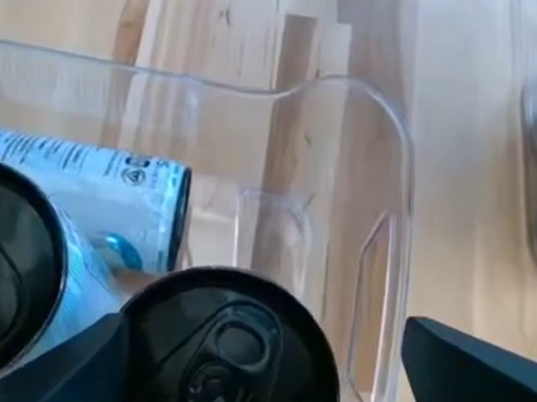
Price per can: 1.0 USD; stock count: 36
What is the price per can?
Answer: The price per can is 1.0 USD.
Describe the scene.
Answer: A clear plastic bin with a cutout handle sits on a light wooden surface. It holds light blue cans with black ends, one of them lying on its side. Dark gripper fingers reach in from the bottom corners of the view.
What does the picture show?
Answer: Light blue cans with black ends in a clear plastic bin on a wooden surface, seen between two dark gripper fingers.
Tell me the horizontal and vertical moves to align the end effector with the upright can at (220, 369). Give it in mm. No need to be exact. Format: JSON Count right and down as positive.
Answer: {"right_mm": -12, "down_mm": 6}
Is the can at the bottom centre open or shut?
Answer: Shut
